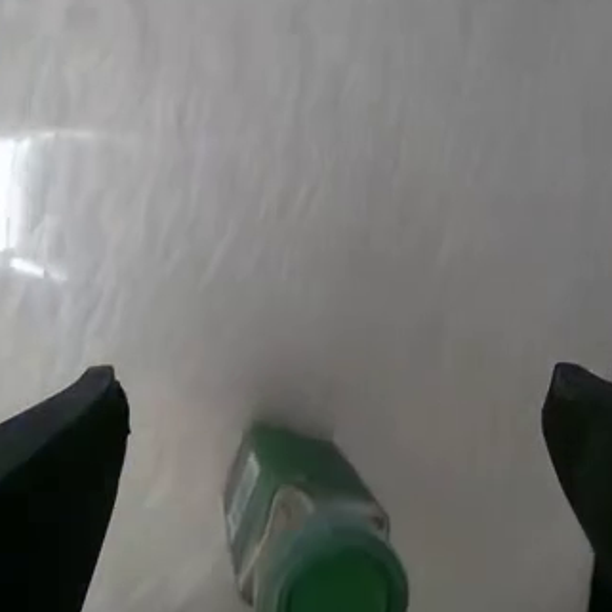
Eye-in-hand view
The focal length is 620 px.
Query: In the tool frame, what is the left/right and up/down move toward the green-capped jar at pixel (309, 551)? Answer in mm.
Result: left: 0 mm, down: 84 mm
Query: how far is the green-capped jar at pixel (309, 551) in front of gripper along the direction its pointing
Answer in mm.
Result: 54 mm
